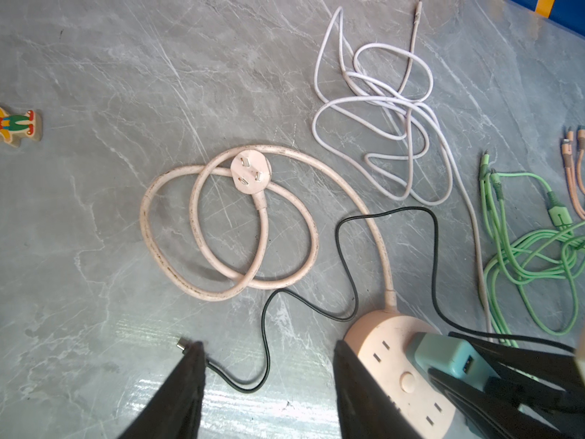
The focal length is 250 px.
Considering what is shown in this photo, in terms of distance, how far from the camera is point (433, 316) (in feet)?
0.892

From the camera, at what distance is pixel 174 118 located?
0.739 ft

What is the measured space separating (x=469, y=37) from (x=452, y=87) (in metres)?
0.089

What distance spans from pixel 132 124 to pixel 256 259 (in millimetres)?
163

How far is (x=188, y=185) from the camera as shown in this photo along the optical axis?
0.219 meters

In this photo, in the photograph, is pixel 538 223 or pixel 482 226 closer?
pixel 482 226

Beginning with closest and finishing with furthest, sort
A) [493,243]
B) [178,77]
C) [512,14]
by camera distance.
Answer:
[178,77], [493,243], [512,14]

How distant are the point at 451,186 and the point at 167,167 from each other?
30.0 cm

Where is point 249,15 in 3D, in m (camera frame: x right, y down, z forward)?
(-0.049, -0.213, 0.267)

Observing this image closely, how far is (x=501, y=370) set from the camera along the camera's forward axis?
18.8cm

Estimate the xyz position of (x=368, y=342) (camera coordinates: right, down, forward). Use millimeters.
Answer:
(62, 96, 215)

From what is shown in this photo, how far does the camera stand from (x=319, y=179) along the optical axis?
25.9 cm

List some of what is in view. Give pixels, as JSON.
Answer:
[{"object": "black cable", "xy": [345, 266]}]

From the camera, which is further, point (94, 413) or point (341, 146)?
point (341, 146)

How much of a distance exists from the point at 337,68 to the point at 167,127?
20.0cm

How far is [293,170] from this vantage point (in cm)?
25.2

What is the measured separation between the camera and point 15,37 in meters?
0.196

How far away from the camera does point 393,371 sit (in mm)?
217
